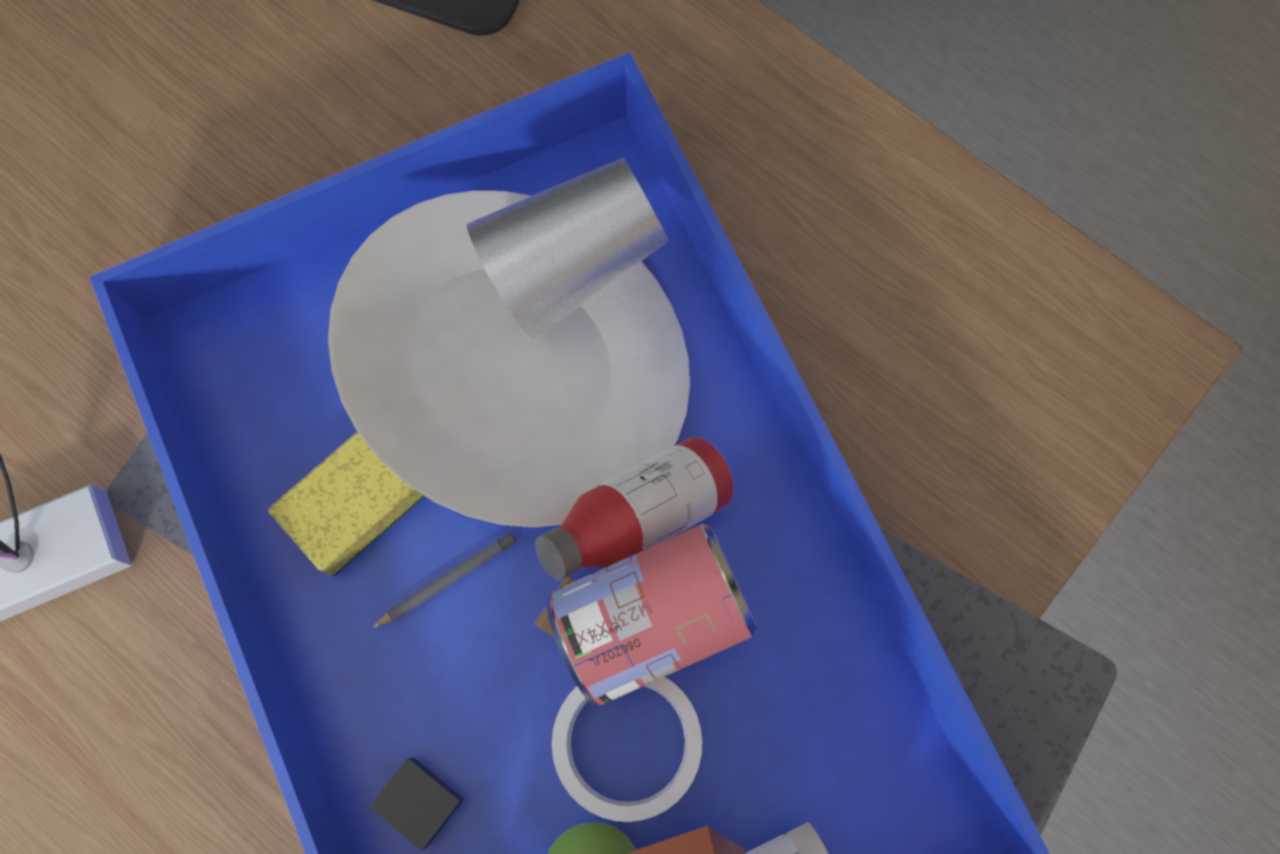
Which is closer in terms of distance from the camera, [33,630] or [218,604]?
[218,604]

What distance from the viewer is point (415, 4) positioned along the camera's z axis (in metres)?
0.916

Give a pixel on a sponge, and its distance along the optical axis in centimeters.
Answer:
(343,506), 78.8 centimeters

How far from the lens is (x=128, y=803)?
0.778 metres

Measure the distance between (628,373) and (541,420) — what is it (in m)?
0.076

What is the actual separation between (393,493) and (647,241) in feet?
0.782

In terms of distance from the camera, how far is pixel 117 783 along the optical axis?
0.781m

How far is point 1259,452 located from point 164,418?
1359 millimetres

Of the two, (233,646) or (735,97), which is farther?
(735,97)

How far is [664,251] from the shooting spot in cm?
87.1

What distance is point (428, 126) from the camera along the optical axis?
901 mm

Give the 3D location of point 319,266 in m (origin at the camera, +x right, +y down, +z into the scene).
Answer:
(-0.236, -0.118, 0.869)

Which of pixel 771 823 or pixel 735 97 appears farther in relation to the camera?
pixel 735 97

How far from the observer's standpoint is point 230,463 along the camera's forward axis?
0.832 metres

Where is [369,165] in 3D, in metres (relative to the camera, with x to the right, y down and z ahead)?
(-0.186, -0.180, 0.810)

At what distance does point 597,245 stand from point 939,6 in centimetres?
117.0

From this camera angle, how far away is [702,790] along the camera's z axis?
30.56 inches

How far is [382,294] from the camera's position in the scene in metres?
0.792
